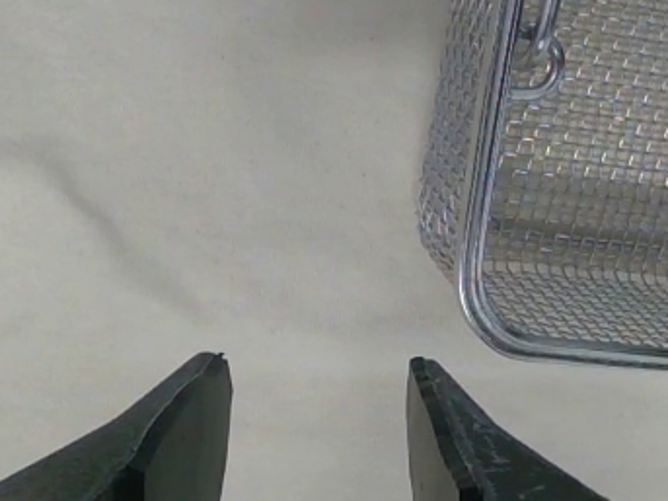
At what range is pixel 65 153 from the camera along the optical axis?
0.252 metres

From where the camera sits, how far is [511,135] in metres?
0.272

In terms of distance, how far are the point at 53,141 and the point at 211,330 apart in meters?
0.077

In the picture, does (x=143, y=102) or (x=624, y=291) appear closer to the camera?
(x=143, y=102)

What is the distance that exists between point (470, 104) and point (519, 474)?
14.2 cm

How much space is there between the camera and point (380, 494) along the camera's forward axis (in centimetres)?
30.6

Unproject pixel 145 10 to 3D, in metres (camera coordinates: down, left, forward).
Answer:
(-0.069, 0.054, 0.244)

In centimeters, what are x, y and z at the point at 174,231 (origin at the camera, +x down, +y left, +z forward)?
(-0.6, 5.0, 26.4)

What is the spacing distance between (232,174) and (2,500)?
0.186 m

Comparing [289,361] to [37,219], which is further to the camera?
[289,361]

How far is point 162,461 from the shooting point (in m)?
0.095

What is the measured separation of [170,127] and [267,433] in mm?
110

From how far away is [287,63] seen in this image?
10.02 inches

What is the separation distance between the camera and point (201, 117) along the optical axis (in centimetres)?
25.5

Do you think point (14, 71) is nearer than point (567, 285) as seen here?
Yes

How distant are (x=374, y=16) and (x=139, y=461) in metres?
0.190

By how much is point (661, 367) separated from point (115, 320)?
166 mm

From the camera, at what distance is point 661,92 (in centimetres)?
27.5

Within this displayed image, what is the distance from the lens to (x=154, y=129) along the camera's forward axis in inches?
10.00

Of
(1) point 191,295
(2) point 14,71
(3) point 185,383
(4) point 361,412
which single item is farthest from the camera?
(4) point 361,412

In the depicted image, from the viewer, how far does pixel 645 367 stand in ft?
0.756

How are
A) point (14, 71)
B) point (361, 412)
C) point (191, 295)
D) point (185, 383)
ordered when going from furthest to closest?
point (361, 412) > point (191, 295) > point (14, 71) > point (185, 383)

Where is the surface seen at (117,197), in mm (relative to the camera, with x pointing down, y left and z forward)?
(-16, 66, 258)
